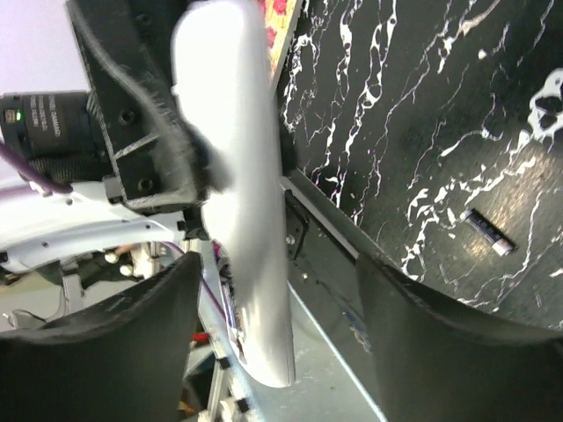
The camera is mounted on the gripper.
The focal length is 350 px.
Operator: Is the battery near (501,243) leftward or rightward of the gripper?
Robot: The battery near (501,243)? right.
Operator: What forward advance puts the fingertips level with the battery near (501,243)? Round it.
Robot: About 0.06 m.
